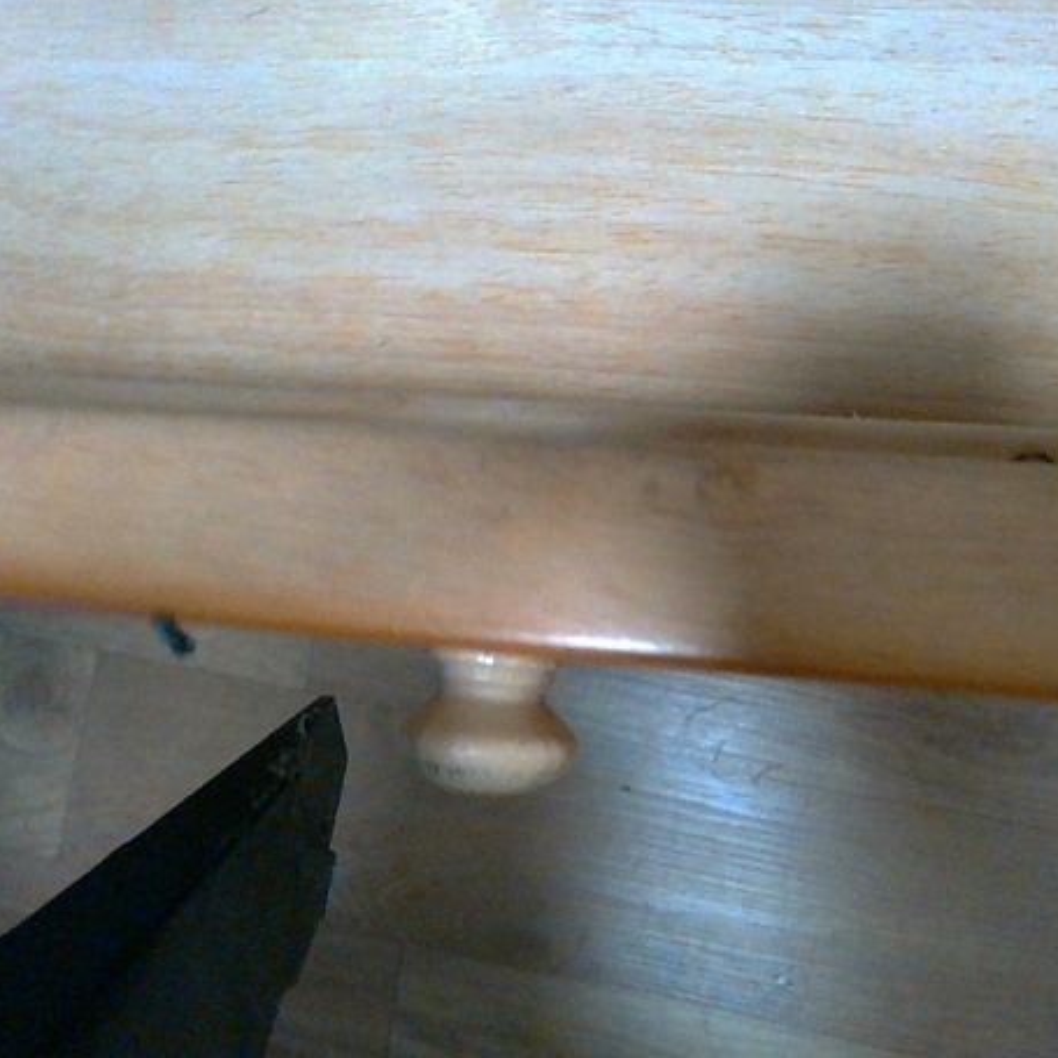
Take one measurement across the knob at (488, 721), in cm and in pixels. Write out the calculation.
Physical size: about 1.9 cm
Opposite edges: (410, 721), (563, 721)
Size in pixels = 563 - 410 = 153 px
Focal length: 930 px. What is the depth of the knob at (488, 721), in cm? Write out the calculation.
Distance = focal length * physical size / size in pixels = 930 * 1.9 / 153 = 11.5 cm
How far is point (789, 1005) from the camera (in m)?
0.444
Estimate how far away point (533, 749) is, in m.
0.114
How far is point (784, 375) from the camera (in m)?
0.154
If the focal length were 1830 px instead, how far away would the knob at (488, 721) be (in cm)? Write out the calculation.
Distance = focal length * physical size / size in pixels = 1830 * 1.9 / 153 = 22.7 cm
